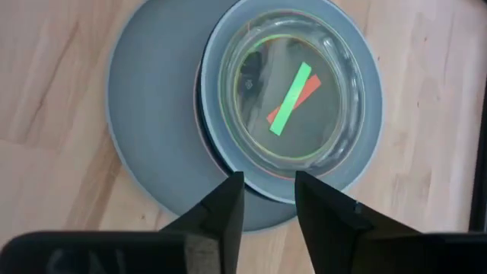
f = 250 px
If I wanted my jaws lined up with the large grey plate @ <152, 99>, how far would I slide sideways (centimetres)?
left by 9.2 centimetres
The small translucent plates @ <334, 99> is the target. How far do I shift sideways and vertically to align (centimetres)?
right by 8.1 centimetres / up by 0.5 centimetres
What's the distance to the small translucent plates @ <334, 99> from the camera position (centimetres)?
25.0 centimetres
Please estimate how far the large grey plate @ <152, 99> lies ahead of the gripper tips along its pointing axis. Measure in centimetres.
12.1 centimetres
